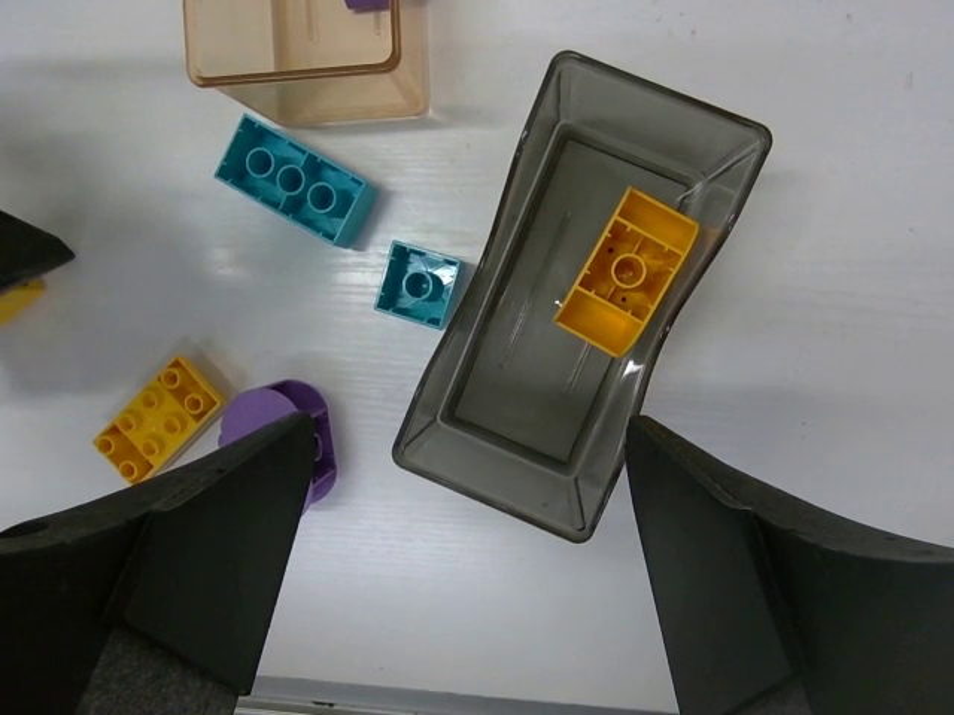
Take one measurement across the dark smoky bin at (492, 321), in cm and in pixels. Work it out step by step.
Physical span ≈ 15.7 cm
Opposite edges: (495, 506), (667, 89)
Apparent span = √((667 - 495)² + (506 - 89)²) = 451 px
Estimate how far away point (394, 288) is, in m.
0.258
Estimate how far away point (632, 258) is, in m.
0.226
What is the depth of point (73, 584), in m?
0.064
